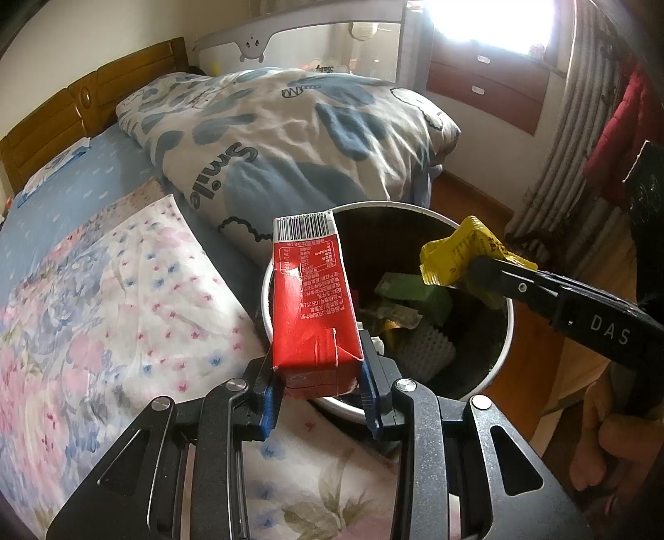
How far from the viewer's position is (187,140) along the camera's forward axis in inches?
16.73

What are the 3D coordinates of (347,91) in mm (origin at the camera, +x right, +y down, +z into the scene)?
(58, -377, 432)

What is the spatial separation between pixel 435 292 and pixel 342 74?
60.3cm

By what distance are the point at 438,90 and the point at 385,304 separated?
4.791ft

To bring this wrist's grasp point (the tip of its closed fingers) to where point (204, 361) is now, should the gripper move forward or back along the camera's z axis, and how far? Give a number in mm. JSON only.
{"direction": "forward", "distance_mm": 33}

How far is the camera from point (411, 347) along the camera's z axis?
238 millimetres

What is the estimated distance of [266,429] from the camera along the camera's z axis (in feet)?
0.220

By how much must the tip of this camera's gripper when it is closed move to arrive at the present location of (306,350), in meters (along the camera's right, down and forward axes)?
(-0.004, -0.009, -0.047)

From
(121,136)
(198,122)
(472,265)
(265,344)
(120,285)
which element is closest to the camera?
(472,265)

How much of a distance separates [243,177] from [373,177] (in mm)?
188

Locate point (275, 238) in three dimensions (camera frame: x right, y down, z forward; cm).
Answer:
(-2.2, -1.7, 12.5)

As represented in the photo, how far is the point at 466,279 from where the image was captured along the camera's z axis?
0.136 m

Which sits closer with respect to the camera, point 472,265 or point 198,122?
point 472,265

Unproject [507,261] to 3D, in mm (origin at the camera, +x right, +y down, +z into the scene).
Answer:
(106, -6, 115)

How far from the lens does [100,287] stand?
0.207 metres

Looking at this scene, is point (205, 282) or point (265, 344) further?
point (205, 282)

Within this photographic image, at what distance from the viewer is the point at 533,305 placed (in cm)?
9.5

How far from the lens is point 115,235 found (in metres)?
0.264

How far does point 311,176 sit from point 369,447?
0.328 meters

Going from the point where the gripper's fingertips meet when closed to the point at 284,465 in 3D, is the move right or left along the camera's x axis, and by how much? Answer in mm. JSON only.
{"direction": "left", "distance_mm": 20}

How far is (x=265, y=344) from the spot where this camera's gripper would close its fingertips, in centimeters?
6.6

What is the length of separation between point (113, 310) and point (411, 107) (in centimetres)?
58.3

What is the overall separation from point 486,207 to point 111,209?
67.59 inches

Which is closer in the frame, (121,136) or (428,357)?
(428,357)

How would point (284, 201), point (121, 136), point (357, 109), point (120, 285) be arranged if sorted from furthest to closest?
point (121, 136)
point (357, 109)
point (284, 201)
point (120, 285)

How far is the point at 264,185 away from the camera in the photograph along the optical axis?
0.340 m

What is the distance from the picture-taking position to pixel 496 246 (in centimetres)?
12.3
